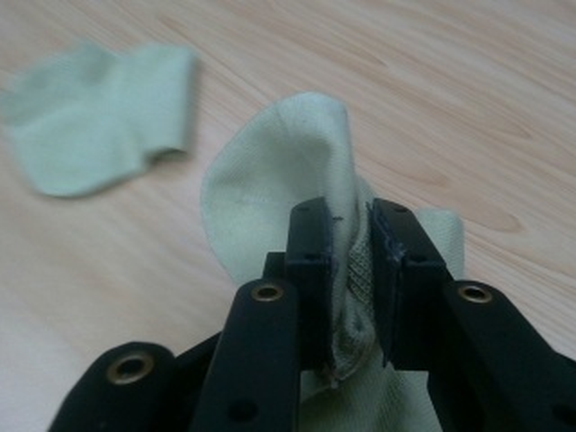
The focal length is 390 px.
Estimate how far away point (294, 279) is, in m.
0.077
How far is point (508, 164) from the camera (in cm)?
21.7
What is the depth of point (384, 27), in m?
0.278
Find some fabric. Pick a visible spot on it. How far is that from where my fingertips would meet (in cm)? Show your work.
Where the fingertips would meet: pixel (339, 238), depth ≈ 11.2 cm
Fabric: pixel (96, 108), depth ≈ 21.7 cm
Forward = object depth - fingertip depth = 21.7 - 11.2 = 10.5 cm
Right of the fingertips ≈ -12.8 cm
Down from the fingertips ≈ -6.6 cm
Distance = sqrt(forward^2 + right^2 + down^2) = sqrt(10.5^2 + (-12.8)^2 + (-6.6)^2) = 17.8 cm
